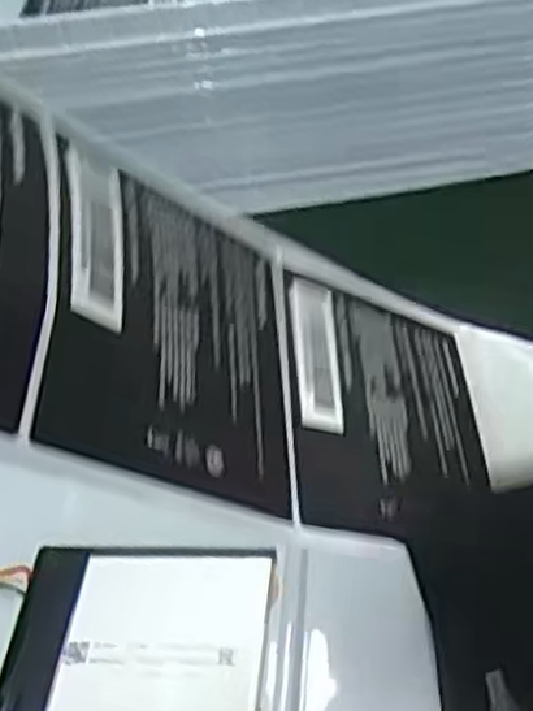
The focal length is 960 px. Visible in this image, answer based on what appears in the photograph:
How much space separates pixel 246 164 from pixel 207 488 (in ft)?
1.09

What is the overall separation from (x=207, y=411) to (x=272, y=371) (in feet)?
0.11

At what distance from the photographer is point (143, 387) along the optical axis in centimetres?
20.9

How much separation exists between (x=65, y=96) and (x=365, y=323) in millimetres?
265

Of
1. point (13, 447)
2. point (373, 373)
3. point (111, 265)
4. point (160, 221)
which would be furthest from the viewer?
point (373, 373)

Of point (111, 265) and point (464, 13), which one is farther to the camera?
point (464, 13)

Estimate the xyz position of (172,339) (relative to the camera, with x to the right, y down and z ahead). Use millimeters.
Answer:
(-22, -4, 223)

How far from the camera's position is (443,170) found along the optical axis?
531 millimetres

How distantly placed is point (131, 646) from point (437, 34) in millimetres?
324

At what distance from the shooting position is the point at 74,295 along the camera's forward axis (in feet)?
0.66

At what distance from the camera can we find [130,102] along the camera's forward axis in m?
0.49

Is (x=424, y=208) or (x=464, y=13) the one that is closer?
(x=464, y=13)

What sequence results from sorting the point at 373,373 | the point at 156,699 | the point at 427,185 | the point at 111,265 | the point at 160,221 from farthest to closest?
the point at 427,185, the point at 156,699, the point at 373,373, the point at 160,221, the point at 111,265

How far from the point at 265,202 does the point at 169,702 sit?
294 mm

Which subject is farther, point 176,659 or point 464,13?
point 464,13

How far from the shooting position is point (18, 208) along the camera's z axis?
0.656ft

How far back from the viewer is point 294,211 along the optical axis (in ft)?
1.79

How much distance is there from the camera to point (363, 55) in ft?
1.59

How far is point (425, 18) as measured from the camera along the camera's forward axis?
0.47 meters

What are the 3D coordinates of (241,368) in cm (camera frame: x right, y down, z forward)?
(-0.6, 0.3, 24.3)

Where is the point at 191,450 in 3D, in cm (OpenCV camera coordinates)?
(-1.7, 2.1, 21.6)

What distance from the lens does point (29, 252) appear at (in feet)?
0.65

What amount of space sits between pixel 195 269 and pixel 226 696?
16.2cm
